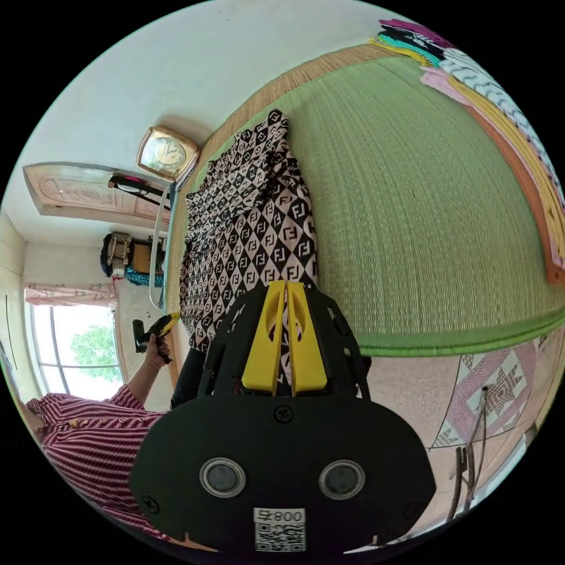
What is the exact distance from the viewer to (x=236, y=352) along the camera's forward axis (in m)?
0.070

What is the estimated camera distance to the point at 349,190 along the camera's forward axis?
23.2 centimetres

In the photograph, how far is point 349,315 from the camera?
0.709 feet

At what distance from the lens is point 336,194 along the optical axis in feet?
0.806

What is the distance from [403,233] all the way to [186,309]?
694mm

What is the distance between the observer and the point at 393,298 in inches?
7.20

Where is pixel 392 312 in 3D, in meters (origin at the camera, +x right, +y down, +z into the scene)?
(0.140, 0.032, 0.181)

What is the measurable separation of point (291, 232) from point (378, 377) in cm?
77.5

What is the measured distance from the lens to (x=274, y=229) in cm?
31.9

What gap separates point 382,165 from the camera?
0.194 metres

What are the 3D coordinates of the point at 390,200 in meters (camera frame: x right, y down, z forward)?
(0.157, -0.126, 0.191)

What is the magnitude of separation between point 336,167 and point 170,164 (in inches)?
46.16

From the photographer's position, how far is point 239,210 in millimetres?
379

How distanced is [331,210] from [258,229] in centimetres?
17.0

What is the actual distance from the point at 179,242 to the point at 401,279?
0.948 m

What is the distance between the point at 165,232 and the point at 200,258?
77.23 inches

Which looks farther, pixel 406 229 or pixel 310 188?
pixel 310 188

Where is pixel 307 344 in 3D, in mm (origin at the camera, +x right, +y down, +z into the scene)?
(12, 27, 75)

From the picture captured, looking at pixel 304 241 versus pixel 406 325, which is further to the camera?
pixel 304 241

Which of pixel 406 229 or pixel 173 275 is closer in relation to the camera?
pixel 406 229

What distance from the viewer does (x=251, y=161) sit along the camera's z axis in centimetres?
38.7

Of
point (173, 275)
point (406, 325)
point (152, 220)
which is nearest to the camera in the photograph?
point (406, 325)

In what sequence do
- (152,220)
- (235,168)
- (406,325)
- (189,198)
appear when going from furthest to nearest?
(152,220), (189,198), (235,168), (406,325)
